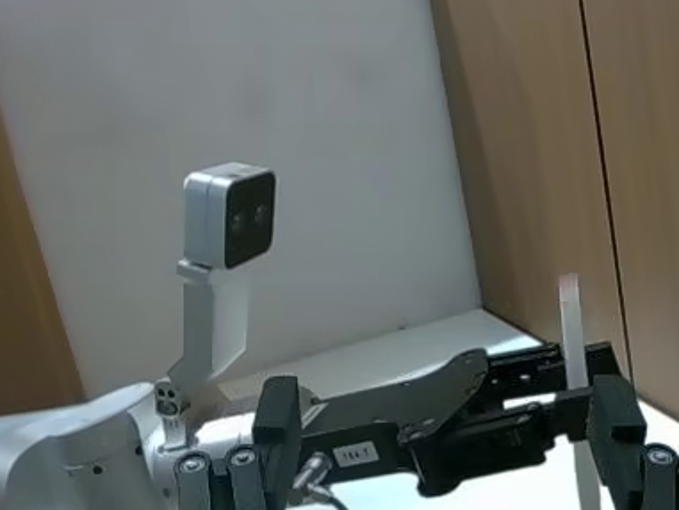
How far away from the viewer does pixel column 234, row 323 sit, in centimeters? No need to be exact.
About 35 centimeters.
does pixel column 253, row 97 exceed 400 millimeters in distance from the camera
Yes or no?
Yes.
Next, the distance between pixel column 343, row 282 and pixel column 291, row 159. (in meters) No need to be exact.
About 0.18 meters, straight-line.
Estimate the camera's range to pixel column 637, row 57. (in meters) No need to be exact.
The camera is 0.52 meters from pixel column 637, row 57.
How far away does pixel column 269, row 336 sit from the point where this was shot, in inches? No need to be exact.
It's about 37 inches away.
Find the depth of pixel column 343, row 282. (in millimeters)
Roughly 944 millimeters from the viewpoint.
